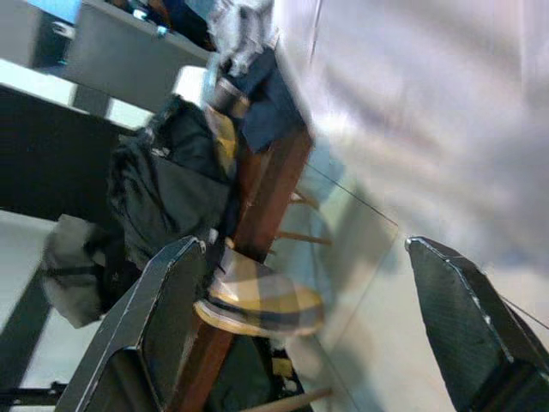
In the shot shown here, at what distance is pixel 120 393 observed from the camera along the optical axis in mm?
66

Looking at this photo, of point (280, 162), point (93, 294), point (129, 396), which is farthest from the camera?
point (93, 294)

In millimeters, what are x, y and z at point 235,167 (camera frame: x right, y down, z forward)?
(-74, -70, 632)

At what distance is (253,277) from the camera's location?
1.884ft

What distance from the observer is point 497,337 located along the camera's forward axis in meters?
0.069

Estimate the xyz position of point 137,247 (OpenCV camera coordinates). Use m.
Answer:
(-0.257, 0.076, 0.647)

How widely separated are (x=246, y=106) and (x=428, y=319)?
0.608m

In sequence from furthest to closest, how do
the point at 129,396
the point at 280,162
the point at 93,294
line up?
1. the point at 93,294
2. the point at 280,162
3. the point at 129,396

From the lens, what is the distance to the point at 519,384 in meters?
0.066

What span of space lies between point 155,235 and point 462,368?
0.583 meters

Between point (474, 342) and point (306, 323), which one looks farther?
point (306, 323)

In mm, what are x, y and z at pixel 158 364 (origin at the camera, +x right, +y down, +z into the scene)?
(-25, 33, 74)

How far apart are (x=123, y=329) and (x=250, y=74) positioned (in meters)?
0.590

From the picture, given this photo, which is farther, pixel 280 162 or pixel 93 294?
pixel 93 294

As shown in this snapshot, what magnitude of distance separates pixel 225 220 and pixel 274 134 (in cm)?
16.0

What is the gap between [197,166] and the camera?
0.603 m

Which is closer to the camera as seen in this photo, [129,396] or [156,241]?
[129,396]

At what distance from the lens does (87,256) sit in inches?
39.17

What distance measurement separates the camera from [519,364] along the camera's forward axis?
0.213 ft

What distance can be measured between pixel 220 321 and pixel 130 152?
36.0 cm

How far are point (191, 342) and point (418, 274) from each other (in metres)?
0.602

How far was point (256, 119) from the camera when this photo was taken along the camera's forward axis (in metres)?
0.558

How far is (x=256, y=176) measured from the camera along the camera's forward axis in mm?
564
